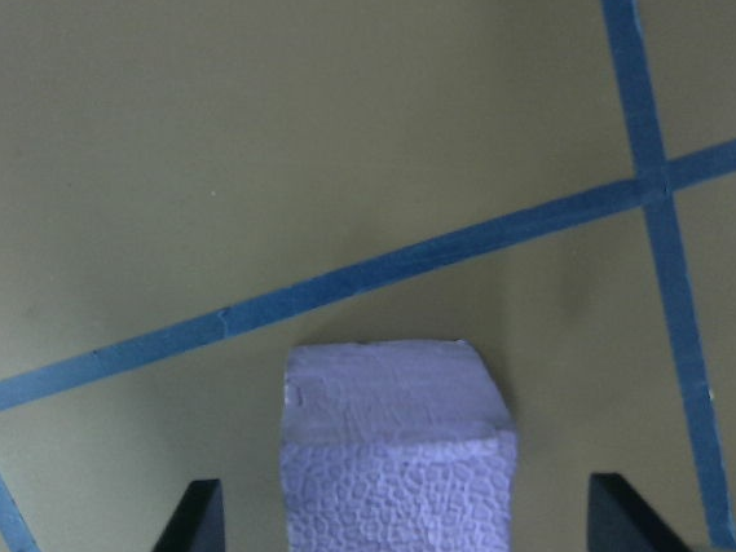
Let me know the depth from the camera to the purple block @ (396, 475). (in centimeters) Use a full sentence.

The depth of the purple block @ (396, 475) is 13.8cm.

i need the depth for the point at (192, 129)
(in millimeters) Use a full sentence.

The depth of the point at (192, 129) is 180mm.

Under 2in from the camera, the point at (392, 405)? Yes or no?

No.

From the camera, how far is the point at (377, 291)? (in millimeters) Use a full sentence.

In camera coordinates, the point at (377, 291) has a depth of 194mm.

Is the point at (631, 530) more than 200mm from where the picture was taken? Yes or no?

No.

